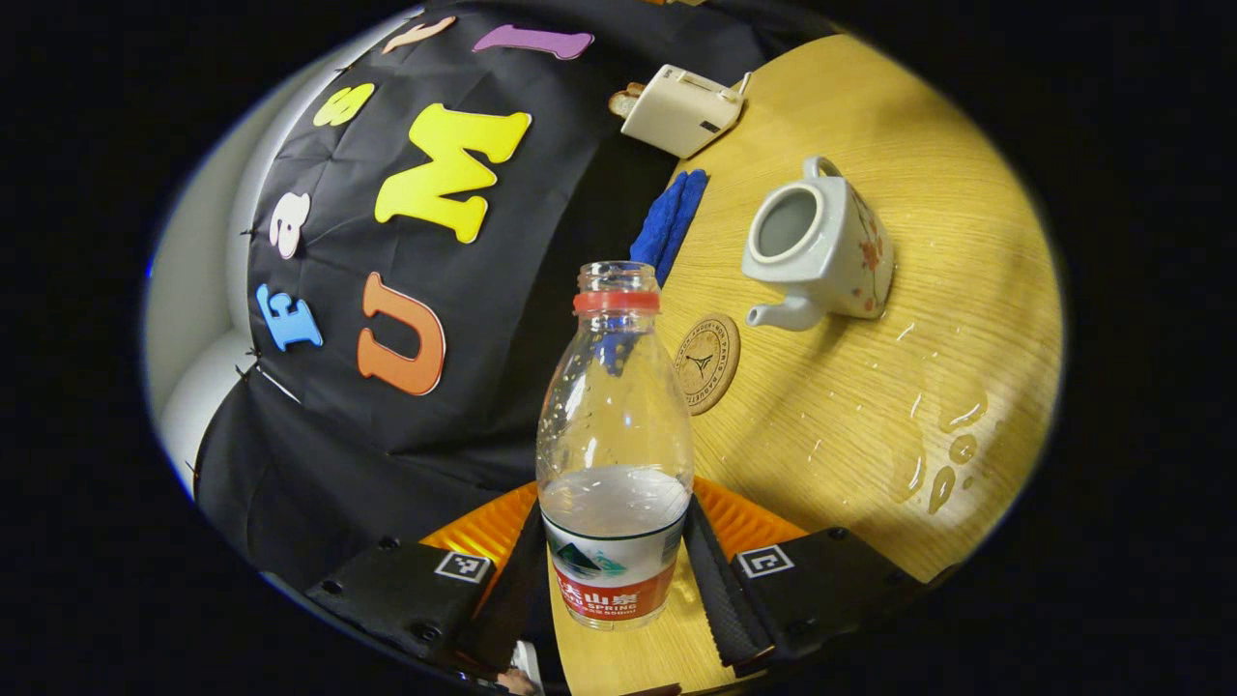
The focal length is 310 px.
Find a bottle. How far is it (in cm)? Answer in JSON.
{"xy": [616, 419], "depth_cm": 8.9}
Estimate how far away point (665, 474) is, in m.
0.091
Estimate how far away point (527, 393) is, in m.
0.677
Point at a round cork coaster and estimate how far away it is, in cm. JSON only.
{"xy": [706, 361], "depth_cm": 23.9}
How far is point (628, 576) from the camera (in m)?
0.087
